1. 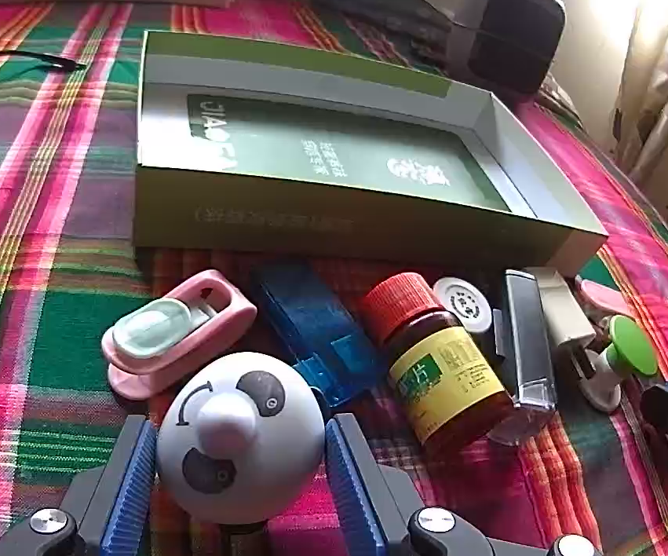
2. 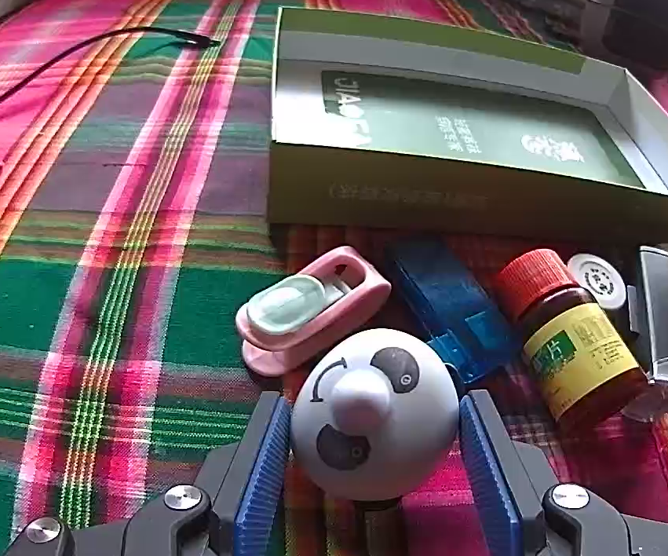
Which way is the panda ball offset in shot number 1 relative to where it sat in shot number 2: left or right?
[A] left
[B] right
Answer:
A
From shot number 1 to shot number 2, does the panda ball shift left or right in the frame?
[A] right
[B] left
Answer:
A
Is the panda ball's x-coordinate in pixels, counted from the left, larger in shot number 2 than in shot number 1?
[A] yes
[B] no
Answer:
A
